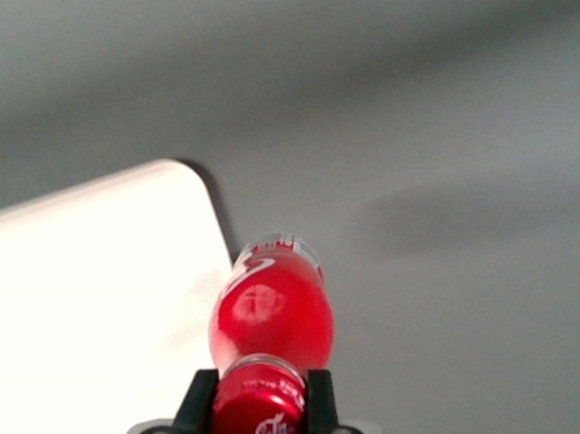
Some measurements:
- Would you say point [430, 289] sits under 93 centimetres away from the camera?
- Yes
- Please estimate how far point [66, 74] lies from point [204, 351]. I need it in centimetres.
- About 26.8 centimetres
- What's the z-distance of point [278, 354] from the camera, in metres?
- About 0.158 metres
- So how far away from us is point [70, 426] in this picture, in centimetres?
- About 46.9 centimetres
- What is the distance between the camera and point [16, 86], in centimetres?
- About 42.6 centimetres
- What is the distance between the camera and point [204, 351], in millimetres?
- About 447 millimetres
